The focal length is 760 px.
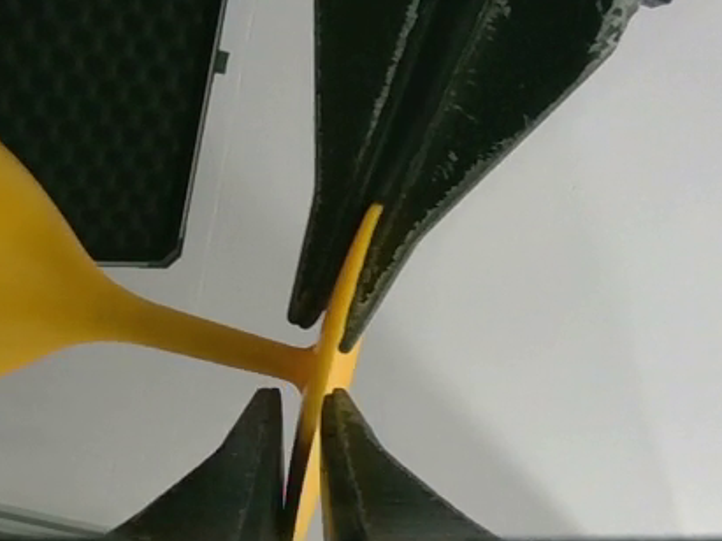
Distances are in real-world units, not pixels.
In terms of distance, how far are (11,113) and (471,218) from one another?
1.255 ft

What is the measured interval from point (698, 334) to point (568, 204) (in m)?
0.192

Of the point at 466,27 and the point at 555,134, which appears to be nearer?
the point at 466,27

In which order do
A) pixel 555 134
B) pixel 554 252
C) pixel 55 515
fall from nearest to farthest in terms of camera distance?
pixel 555 134 → pixel 554 252 → pixel 55 515

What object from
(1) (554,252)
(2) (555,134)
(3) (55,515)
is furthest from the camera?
(3) (55,515)

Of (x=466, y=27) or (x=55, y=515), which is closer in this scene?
(x=466, y=27)

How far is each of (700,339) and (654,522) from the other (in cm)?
22.8

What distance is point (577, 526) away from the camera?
0.831m

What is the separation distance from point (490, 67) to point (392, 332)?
0.603 metres

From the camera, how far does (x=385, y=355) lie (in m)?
0.736

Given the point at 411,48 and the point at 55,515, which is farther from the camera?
the point at 55,515

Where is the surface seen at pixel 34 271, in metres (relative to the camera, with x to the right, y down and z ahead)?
(-0.066, 0.000, 0.149)

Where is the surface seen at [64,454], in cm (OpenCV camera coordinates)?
(-31.3, 19.4, 77.1)

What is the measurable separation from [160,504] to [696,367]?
2.482ft

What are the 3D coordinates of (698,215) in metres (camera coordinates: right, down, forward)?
(0.296, -0.047, 0.691)

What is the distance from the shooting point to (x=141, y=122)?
56.9 centimetres

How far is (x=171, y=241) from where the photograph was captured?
61.1cm

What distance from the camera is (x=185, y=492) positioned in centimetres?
8.9

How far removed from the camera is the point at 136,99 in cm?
56.1

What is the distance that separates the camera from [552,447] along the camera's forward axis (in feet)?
2.586

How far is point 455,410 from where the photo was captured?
0.766 metres

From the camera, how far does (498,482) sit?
804mm

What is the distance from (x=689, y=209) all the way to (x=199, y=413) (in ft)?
1.634
